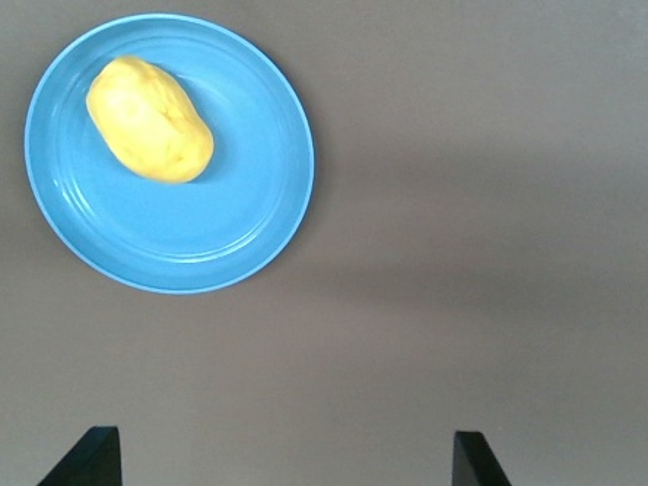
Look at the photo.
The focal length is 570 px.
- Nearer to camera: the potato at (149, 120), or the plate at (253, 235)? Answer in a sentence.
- Weighing the potato at (149, 120) against the plate at (253, 235) for camera distance, the nearer is the potato.
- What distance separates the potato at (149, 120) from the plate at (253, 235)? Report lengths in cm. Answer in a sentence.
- The distance separating the potato at (149, 120) and the plate at (253, 235) is roughly 11.6 centimetres.
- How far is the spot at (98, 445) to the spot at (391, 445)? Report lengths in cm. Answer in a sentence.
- The segment joining the spot at (98, 445) and the spot at (391, 445) has a length of 42.4 centimetres.
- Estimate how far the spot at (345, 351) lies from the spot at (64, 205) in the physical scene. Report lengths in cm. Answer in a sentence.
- The distance separating the spot at (64, 205) and the spot at (345, 351) is roughly 25.0 centimetres.
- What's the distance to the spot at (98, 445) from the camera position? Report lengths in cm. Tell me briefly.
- The spot at (98, 445) sits 13.8 centimetres from the camera.
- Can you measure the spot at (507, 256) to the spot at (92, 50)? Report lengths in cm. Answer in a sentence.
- The vector from the spot at (507, 256) to the spot at (92, 50) has a length of 34.7 centimetres.
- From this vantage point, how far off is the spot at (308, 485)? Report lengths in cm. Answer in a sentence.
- The estimated depth of the spot at (308, 485) from the camera is 53.0 centimetres.
